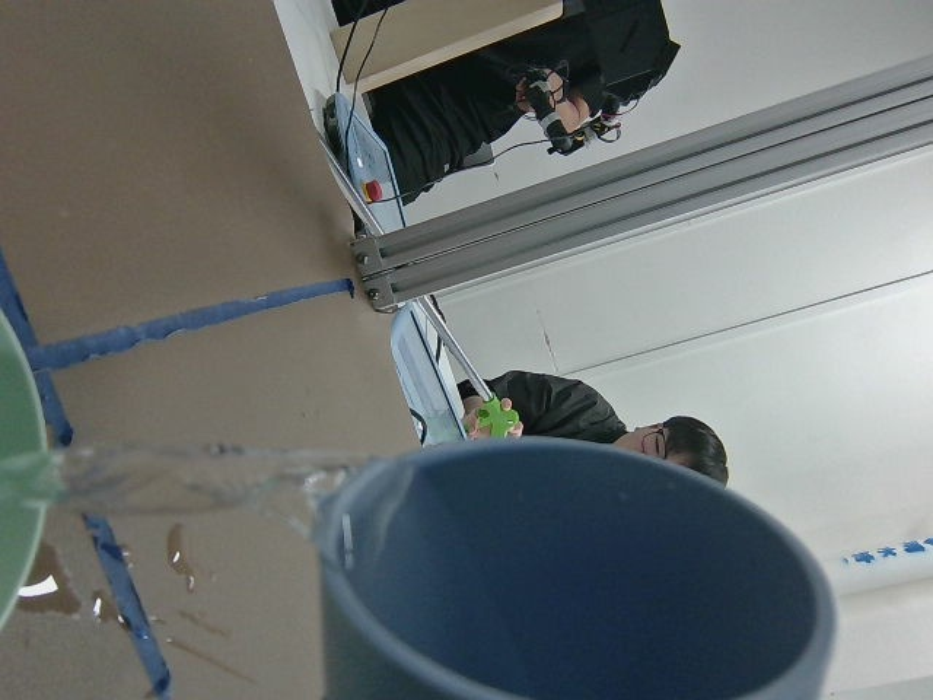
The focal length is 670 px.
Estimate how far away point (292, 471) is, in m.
0.376
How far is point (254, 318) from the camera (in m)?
0.397
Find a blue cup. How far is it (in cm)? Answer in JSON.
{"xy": [529, 568], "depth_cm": 16.6}
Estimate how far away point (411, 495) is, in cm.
15.5
